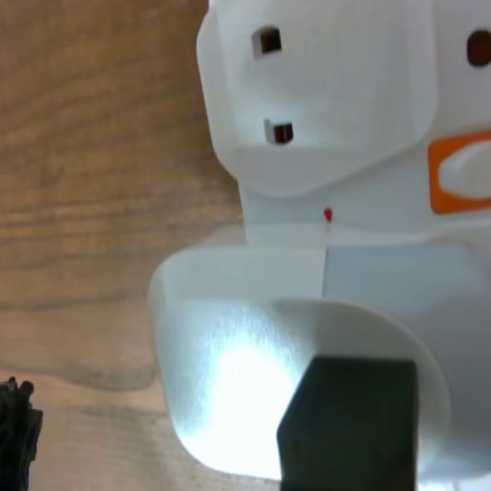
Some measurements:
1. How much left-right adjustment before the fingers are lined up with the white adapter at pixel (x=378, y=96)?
right 2.8 cm
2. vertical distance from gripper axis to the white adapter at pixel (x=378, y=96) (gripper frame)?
up 6.2 cm
